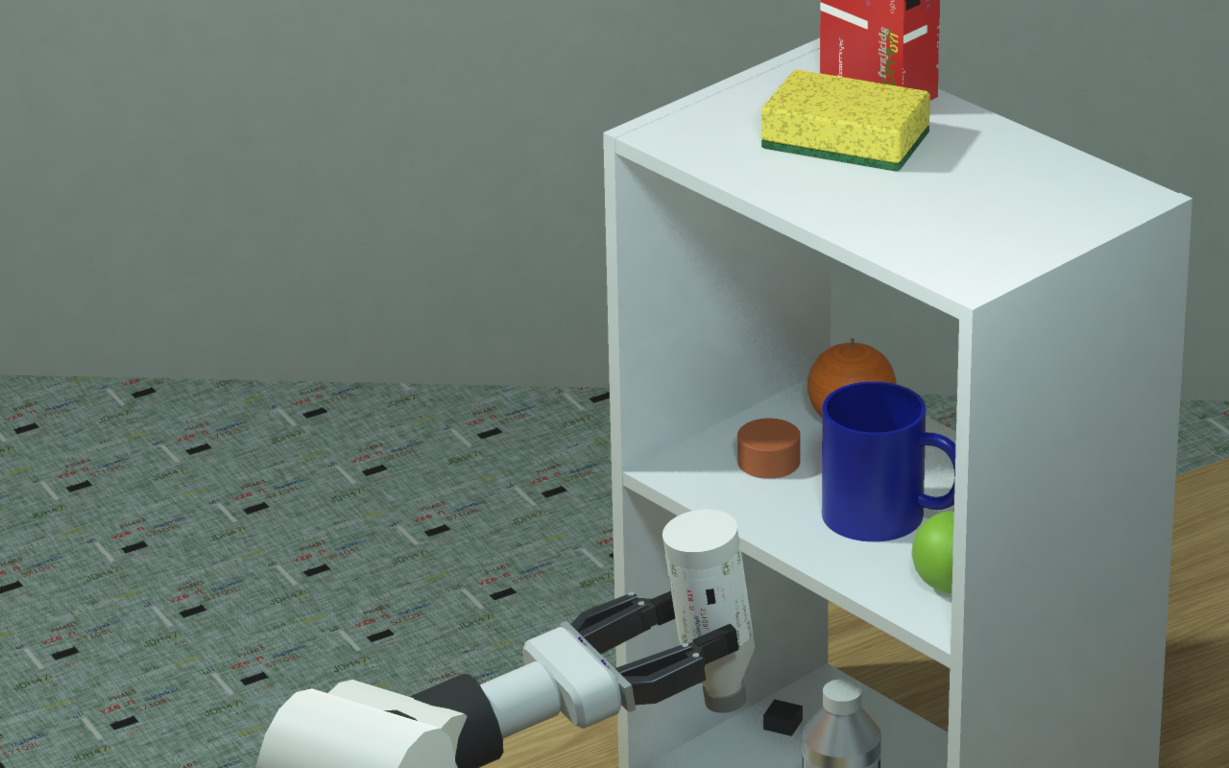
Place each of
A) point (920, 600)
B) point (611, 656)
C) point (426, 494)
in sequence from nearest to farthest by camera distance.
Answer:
point (920, 600) → point (611, 656) → point (426, 494)

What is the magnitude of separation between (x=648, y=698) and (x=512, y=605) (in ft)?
7.43

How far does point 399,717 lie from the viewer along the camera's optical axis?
2.38 meters

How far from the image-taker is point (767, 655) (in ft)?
10.91

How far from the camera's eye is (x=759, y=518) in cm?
304.8

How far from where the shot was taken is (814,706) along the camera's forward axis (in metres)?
3.33

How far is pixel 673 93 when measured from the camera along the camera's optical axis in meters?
5.23

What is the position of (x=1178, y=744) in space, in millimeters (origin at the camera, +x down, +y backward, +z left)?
(296, -3298, -463)

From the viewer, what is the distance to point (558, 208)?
17.476ft

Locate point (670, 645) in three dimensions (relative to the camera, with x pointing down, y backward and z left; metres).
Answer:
(0.210, -3.232, -0.045)

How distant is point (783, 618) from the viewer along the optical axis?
3.32 m

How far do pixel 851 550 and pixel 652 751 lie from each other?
34.5cm

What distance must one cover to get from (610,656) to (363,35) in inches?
35.50

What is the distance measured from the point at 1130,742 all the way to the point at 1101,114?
2.22 metres

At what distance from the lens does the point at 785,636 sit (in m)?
3.33

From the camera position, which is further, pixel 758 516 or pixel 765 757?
pixel 765 757
